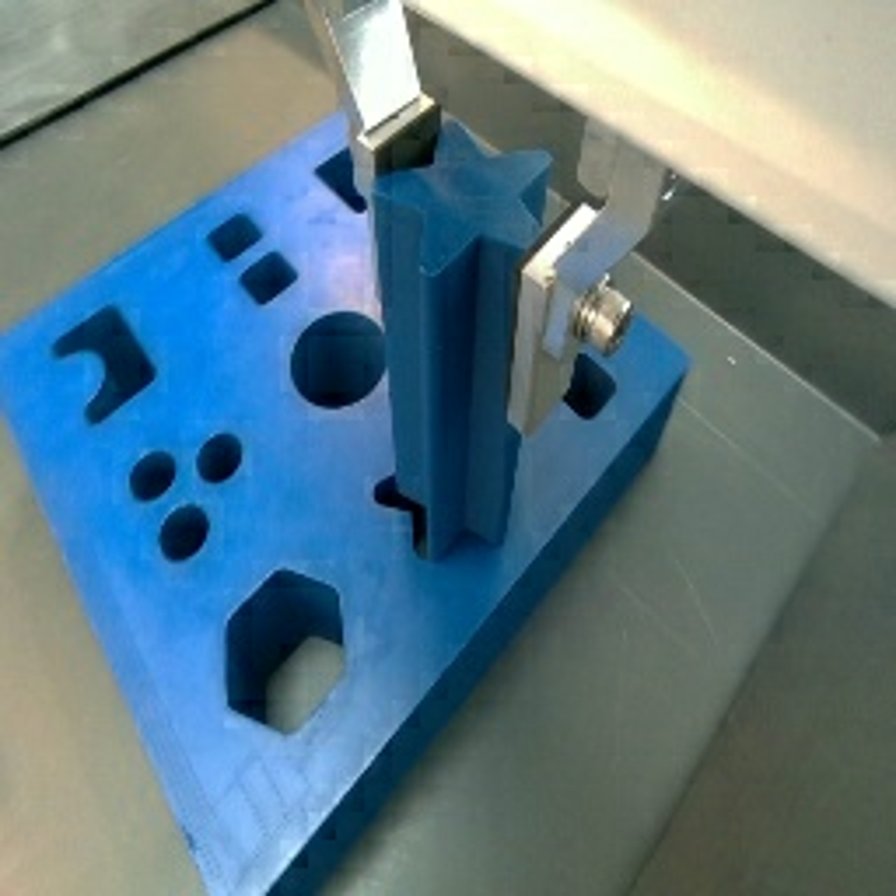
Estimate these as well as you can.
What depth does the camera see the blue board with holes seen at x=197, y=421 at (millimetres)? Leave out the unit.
228
